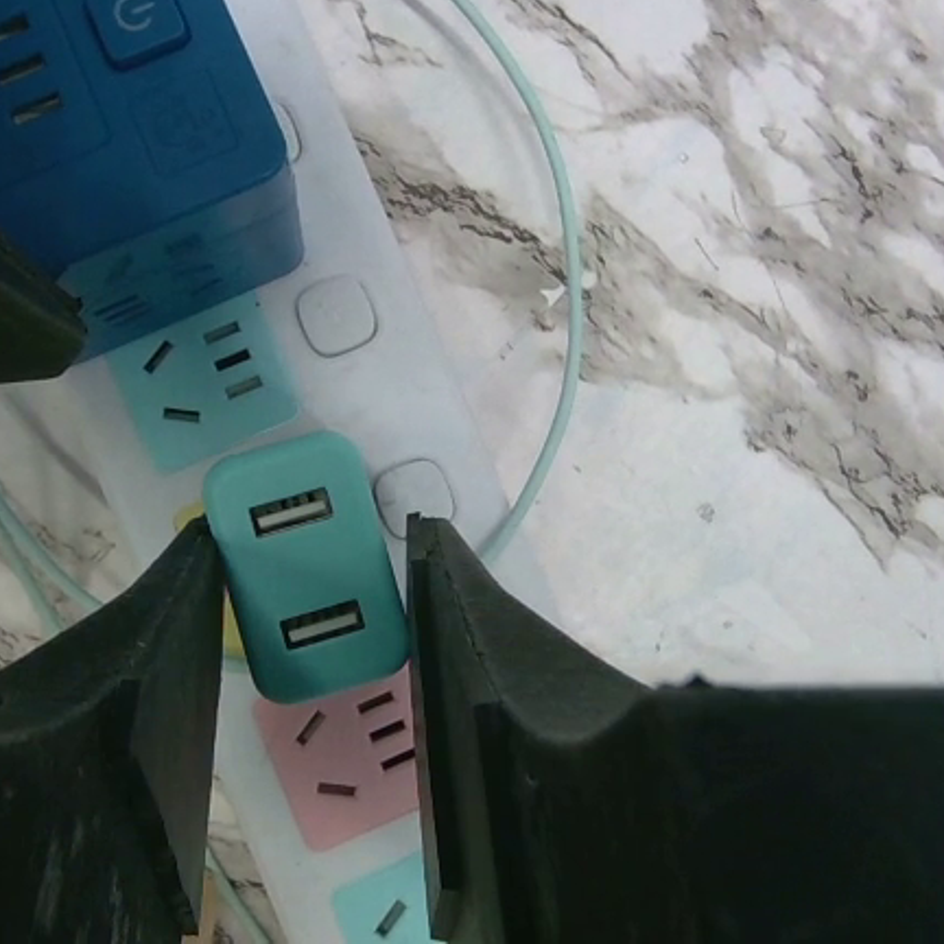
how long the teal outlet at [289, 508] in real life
39 millimetres
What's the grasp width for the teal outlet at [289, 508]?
25 millimetres
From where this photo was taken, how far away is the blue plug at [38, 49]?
122 millimetres
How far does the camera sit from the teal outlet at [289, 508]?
134 millimetres
